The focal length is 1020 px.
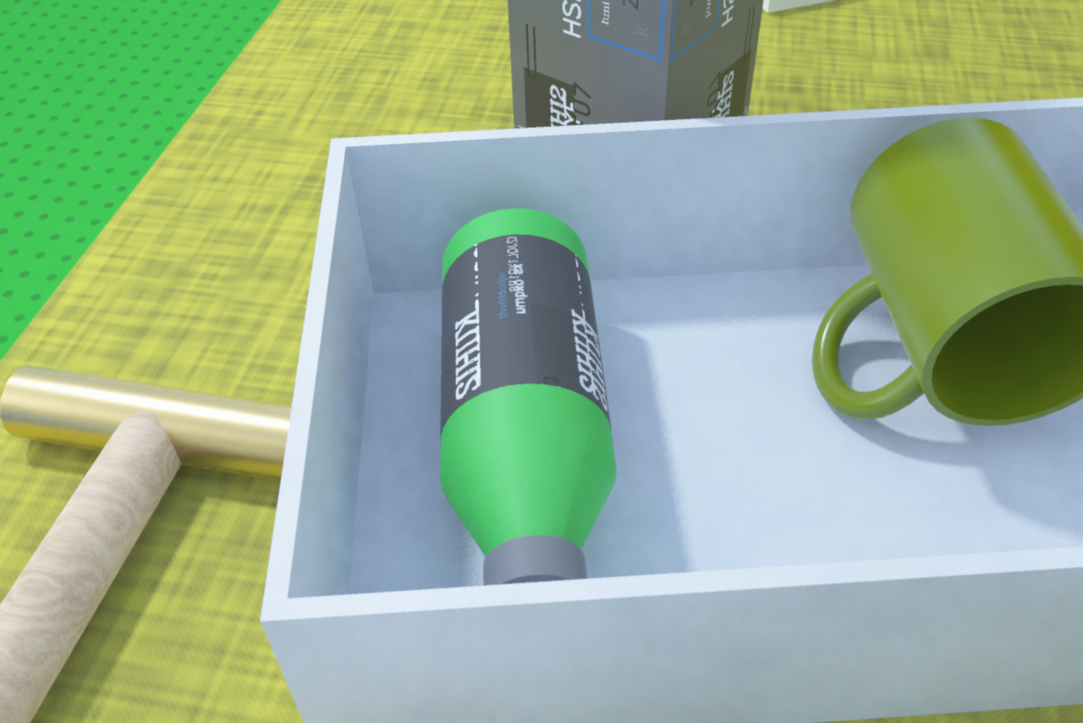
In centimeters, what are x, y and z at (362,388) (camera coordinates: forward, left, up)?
(38.1, 6.7, -1.0)

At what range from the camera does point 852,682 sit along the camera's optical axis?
0.917 feet

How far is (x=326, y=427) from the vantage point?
0.305 metres

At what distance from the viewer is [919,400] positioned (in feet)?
1.239

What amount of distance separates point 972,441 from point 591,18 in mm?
207

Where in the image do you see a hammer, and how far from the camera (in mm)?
(110, 498), 329 mm

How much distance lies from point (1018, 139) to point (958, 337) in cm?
7.2

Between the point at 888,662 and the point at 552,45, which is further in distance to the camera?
the point at 552,45

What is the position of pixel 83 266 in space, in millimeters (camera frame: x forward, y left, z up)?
(448, 200, 42)

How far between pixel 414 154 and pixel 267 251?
0.107 meters

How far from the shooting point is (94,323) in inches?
16.60

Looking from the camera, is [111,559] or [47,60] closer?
[111,559]

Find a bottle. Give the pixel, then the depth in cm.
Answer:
[523, 396], 30.8 cm

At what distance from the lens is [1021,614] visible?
0.258 m

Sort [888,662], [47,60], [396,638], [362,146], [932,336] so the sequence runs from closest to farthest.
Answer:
[396,638]
[888,662]
[932,336]
[362,146]
[47,60]

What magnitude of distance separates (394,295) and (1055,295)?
0.249 meters

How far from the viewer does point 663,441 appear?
36.7 cm

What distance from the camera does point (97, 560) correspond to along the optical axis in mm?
317

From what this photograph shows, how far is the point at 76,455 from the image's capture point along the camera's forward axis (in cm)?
37.3
